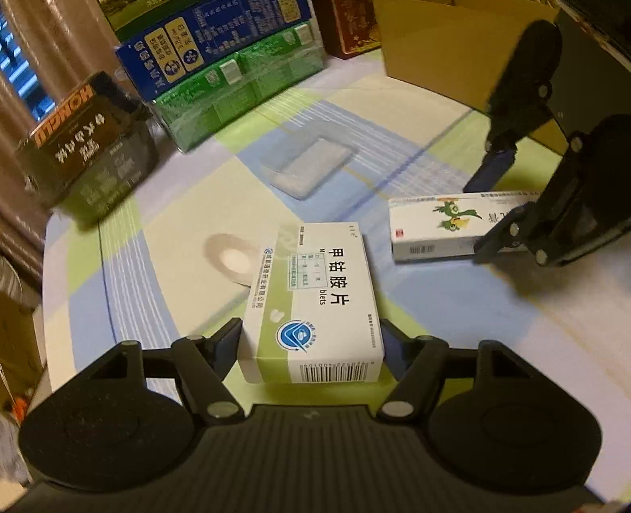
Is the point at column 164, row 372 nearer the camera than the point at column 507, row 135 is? Yes.
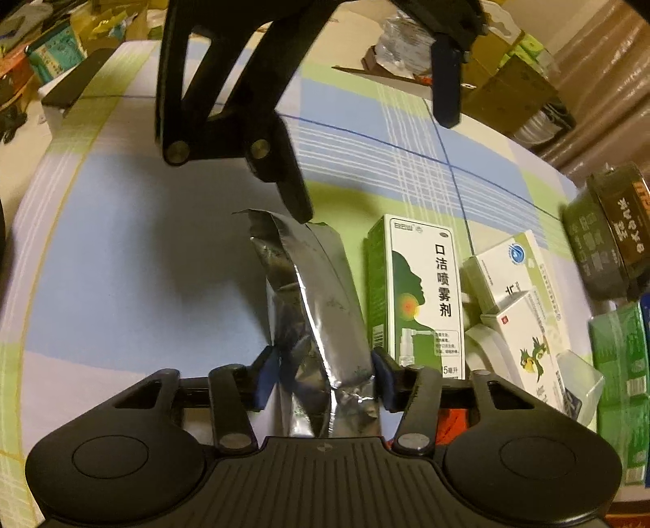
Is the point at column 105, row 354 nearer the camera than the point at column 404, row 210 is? Yes.
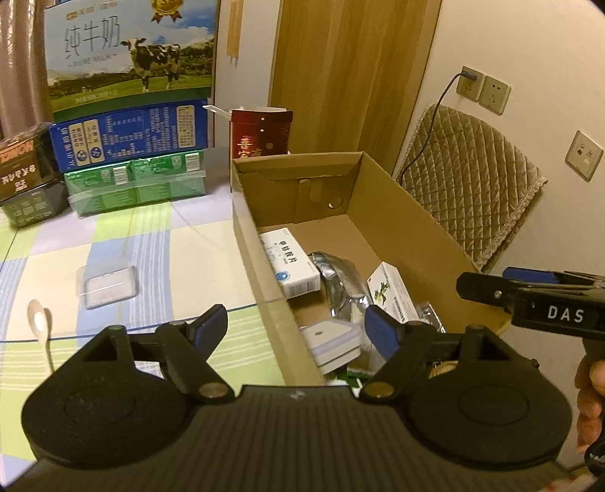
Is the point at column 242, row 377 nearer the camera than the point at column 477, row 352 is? No.
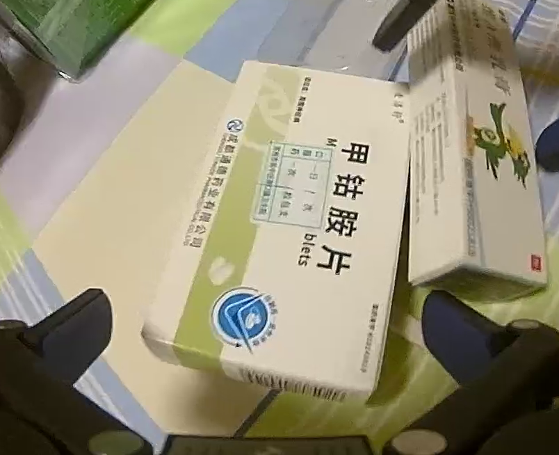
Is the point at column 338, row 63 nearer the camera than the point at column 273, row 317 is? No.
